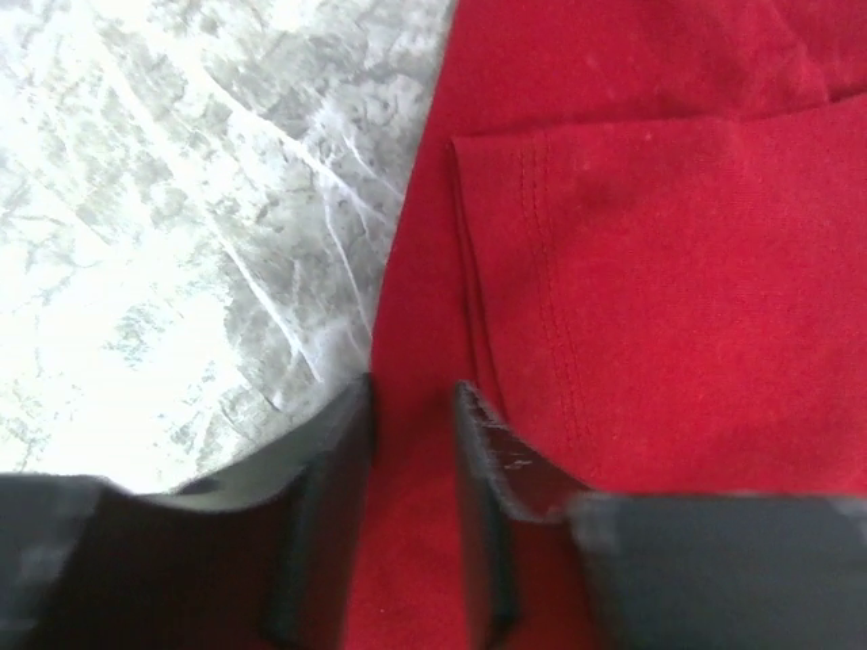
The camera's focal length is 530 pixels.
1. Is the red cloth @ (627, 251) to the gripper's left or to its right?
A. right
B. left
A.
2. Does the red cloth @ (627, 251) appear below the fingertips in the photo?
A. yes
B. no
B.
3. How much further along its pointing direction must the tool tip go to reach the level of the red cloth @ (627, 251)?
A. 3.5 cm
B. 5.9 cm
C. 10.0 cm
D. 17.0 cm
A.
